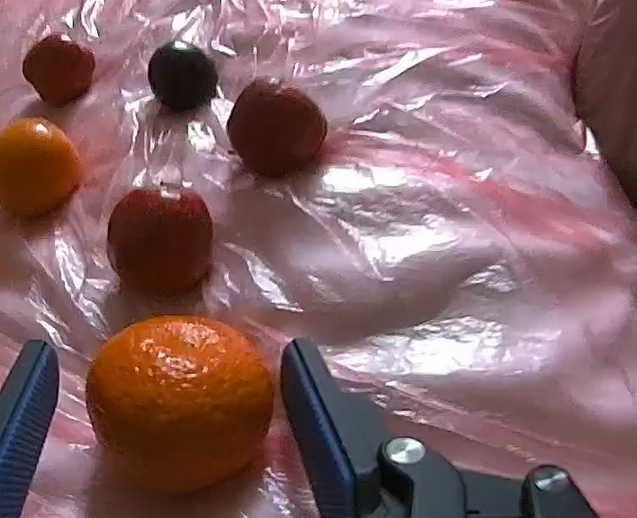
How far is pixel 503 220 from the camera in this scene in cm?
15.4

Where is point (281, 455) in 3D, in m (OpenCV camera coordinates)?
(-0.007, 0.045, 0.115)

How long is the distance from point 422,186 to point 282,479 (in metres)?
0.095

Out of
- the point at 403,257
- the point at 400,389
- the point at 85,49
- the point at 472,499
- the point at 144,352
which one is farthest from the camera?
the point at 85,49

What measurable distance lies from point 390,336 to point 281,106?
7.9 centimetres

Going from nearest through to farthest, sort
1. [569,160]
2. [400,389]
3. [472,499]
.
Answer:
[472,499] < [400,389] < [569,160]

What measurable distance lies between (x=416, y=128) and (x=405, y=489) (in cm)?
12.9

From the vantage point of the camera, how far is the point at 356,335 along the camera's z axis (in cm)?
13.3

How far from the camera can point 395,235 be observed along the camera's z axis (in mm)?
151

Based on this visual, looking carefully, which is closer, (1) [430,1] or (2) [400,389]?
(2) [400,389]

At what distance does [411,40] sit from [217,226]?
0.116 m

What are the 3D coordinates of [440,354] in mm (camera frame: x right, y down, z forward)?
(32, 24, 129)

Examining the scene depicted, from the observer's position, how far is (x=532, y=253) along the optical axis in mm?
147

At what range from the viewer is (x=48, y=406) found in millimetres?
97

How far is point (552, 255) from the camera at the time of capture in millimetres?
147

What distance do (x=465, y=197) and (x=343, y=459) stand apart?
100mm

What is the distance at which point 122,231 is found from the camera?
143 mm

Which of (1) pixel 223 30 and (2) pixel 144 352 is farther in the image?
(1) pixel 223 30

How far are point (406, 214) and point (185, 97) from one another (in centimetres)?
10.0

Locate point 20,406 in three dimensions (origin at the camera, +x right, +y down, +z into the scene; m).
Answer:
(-0.053, 0.029, 0.081)

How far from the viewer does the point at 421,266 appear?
144 mm

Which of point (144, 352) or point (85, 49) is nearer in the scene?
point (144, 352)

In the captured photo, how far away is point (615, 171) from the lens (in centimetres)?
18.0
